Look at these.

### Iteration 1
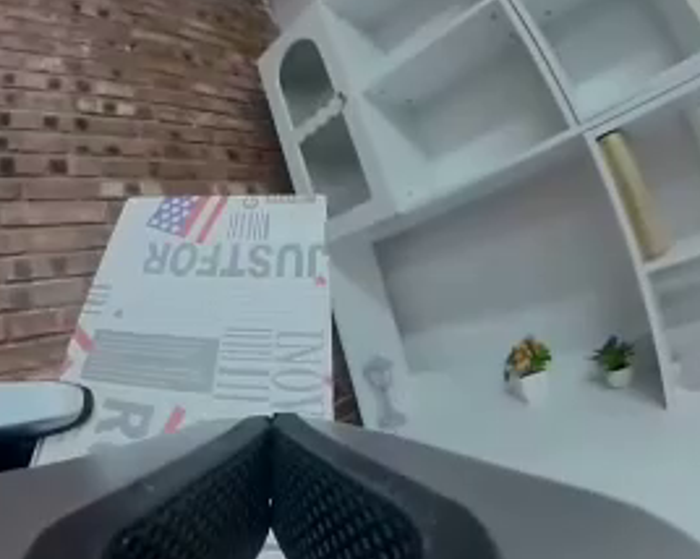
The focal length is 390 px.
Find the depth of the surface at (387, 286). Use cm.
It's 126.2 cm away.

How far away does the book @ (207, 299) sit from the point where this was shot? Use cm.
It's roughly 24.5 cm from the lens.

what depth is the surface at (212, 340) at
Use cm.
Close to 23.0 cm.

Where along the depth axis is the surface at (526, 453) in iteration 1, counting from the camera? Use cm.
Close to 77.2 cm.


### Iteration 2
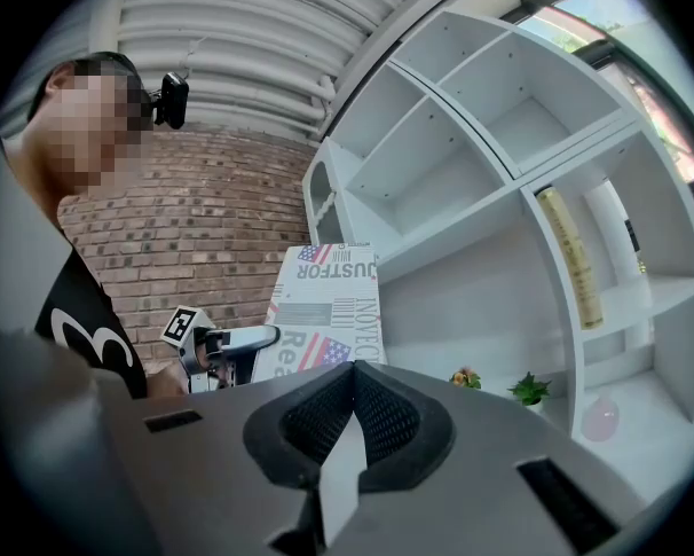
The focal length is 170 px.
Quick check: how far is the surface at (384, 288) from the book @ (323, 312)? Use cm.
I'd say 61.6 cm.

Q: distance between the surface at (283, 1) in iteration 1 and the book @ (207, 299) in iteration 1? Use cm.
Close to 169.0 cm.

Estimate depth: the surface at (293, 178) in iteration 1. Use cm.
I'd say 107.0 cm.

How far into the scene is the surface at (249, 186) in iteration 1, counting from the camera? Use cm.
Depth: 111.1 cm.

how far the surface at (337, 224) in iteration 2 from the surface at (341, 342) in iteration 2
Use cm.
About 51.5 cm, straight-line.

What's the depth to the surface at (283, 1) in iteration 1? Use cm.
142.1 cm.

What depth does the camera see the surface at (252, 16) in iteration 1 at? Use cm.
134.3 cm.

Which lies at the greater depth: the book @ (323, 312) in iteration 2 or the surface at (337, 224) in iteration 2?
Looks like the surface at (337, 224) in iteration 2.

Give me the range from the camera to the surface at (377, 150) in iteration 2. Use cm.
It's about 43.7 cm away.

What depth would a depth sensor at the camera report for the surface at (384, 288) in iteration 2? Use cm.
81.8 cm or so.

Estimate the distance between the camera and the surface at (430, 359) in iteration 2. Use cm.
63.0 cm from the camera.

